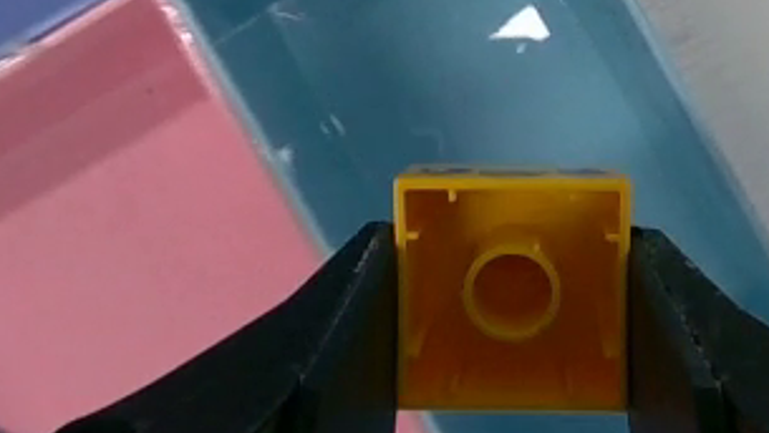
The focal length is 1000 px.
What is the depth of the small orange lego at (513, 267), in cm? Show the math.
True size ≈ 3.1 cm
Endpoints: (513, 172), (513, 409)
Apparent size = 409 − 172 = 237 px
Distance = focal length × true size ÷ apparent size = 1000 × 3.1 ÷ 237 = 13.1 cm
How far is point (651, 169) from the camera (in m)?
0.250
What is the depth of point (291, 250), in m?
0.249
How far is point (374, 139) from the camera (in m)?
0.249
